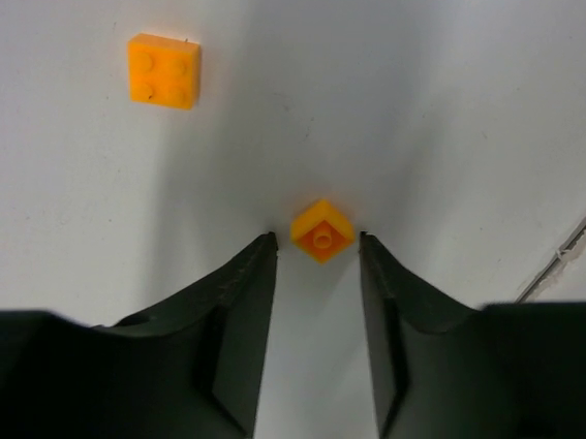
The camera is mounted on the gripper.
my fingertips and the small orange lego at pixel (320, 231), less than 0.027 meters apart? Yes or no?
Yes
